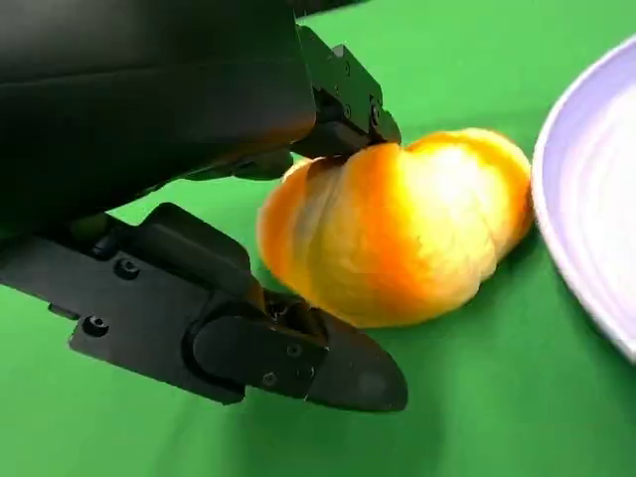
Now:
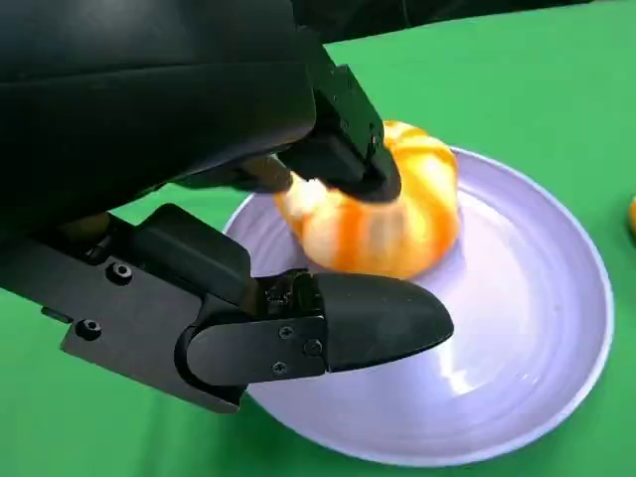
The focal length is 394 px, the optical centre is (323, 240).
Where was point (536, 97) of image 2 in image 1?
out of view
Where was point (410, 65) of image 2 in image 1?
out of view
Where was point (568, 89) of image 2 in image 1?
out of view
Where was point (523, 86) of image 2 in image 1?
out of view
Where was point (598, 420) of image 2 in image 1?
out of view
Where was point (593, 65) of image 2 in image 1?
out of view
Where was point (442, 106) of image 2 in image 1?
out of view
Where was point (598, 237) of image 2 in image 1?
out of view
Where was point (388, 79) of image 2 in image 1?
out of view
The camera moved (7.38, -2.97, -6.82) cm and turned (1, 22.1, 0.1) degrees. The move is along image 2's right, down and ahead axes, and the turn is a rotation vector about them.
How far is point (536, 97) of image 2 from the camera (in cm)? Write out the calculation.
Match in image 1: out of view, so can't triangulate
Depth by eye: about 32.1 cm
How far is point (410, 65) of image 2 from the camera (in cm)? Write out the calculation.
Match in image 1: out of view, so can't triangulate
Depth by eye: about 37.8 cm
